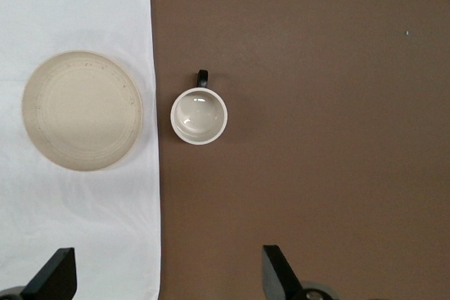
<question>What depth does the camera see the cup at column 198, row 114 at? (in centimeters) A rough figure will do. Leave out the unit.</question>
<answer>61</answer>
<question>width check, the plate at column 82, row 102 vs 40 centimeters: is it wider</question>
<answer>Nope</answer>
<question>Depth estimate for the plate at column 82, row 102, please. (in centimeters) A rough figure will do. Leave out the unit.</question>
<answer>61</answer>
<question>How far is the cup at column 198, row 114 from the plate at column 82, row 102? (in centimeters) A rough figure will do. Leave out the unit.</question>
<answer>22</answer>
